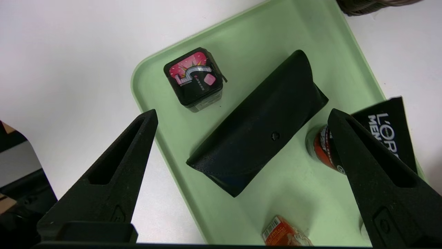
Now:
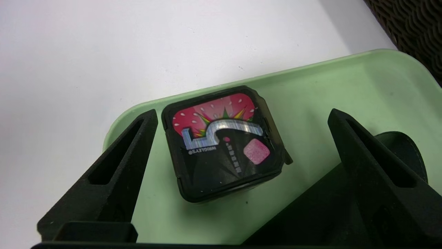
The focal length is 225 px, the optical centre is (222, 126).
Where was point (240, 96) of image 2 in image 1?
[198, 53]
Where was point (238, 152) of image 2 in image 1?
[201, 81]
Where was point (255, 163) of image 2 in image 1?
[209, 85]
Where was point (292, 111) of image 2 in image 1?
[242, 44]
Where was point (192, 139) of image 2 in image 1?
[180, 79]
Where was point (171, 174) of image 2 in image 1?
[174, 98]
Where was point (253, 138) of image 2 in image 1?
[207, 73]
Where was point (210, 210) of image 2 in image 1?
[200, 114]
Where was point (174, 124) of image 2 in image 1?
[171, 74]
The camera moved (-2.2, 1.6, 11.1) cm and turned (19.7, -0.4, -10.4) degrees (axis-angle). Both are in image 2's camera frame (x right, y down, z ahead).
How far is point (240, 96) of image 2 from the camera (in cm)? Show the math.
In image 1: (198, 53)
Lens distortion: small
Without the rotation = (198, 53) rotated by (-19.7, 0.4, 10.4) degrees = (207, 130)
Parallax in y = 130 - 96 = 34 px
Pixels from centre = 130 - 126 = 4 px
Depth = (focal length * move down - pixels from centre * move ahead) / parallax = (225 * 1.6 - 4 * 11.1) / 34 = (360 - 44.4) / 34 = 315.6 / 34 = 9.3 cm
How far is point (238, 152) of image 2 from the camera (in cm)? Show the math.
In image 1: (201, 81)
Lens distortion: small
Without the rotation = (201, 81) rotated by (-19.7, 0.4, 10.4) degrees = (204, 156)
Parallax in x = 204 - 238 = -34 px
Pixels from centre = 204 - 222 = -18 px
Depth = (focal length * move right - pixels from centre * move ahead) / parallax = (225 * (-2.2) - (-18) * 11.1) / (-34) = (-495 - (-199.8)) / (-34) = -295.2 / (-34) = 8.7 cm
